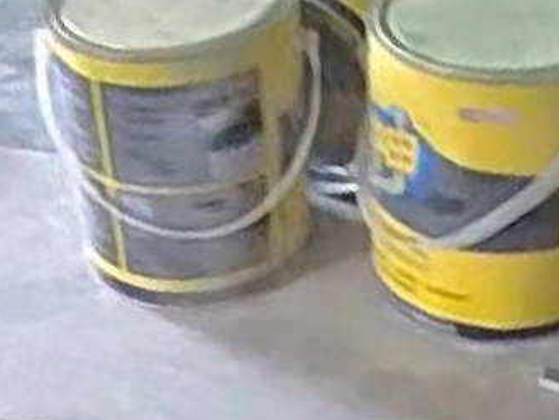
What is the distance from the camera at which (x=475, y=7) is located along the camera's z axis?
0.711 m

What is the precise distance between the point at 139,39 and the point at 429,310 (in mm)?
224

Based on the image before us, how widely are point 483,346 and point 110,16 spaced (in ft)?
0.905

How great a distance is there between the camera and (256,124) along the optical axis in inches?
27.81

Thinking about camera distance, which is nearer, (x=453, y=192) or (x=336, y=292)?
(x=453, y=192)

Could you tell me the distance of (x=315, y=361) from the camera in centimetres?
72.4

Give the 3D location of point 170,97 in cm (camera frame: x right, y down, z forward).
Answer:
(-5.9, -6.0, 68.9)

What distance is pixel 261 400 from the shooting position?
2.287 feet

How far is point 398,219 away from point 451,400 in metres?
0.103

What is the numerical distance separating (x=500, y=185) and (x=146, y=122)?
19.1 cm

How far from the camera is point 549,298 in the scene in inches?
27.56

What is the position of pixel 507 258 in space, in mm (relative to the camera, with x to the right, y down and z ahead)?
(120, 26, 690)

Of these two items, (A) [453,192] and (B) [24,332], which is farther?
(B) [24,332]

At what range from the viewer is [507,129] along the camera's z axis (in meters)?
0.650

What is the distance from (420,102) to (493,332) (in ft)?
0.468

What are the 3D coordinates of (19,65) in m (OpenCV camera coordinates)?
(-0.208, -0.116, 1.022)

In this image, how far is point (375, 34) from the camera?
0.680 metres

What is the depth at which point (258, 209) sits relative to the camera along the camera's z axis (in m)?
0.723

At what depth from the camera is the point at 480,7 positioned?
2.327 ft

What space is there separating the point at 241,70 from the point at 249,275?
13.9 cm
